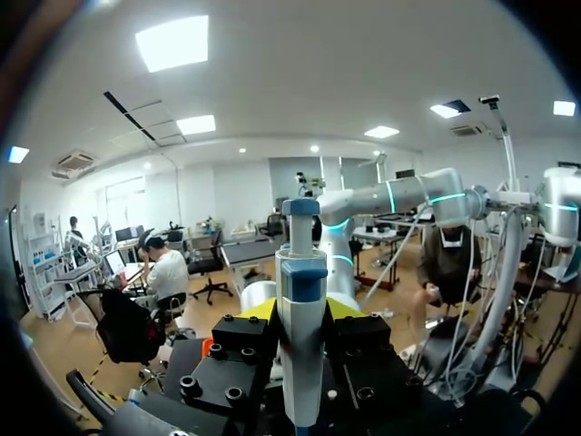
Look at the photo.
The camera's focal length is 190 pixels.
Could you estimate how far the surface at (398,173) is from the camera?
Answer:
about 5932mm
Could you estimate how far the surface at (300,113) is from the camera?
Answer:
about 2753mm
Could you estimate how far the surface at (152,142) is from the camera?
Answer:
about 2425mm
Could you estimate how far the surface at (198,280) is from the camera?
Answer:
about 3093mm
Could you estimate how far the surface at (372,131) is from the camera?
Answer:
about 3680mm
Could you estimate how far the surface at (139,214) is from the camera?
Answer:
about 3937mm
